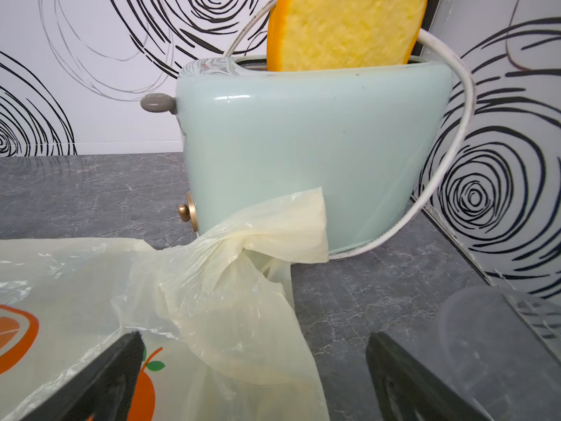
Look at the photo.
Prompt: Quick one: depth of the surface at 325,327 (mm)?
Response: Approx. 205 millimeters.

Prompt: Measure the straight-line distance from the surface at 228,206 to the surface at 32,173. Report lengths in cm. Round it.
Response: Approx. 41 centimeters.

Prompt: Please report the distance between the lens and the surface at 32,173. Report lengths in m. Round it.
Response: Approx. 0.35 meters.

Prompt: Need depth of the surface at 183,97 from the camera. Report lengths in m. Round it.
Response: Approx. 0.16 meters.

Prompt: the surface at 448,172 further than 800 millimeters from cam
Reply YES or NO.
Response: NO.

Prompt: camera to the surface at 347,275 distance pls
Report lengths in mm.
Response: Approx. 247 millimeters.

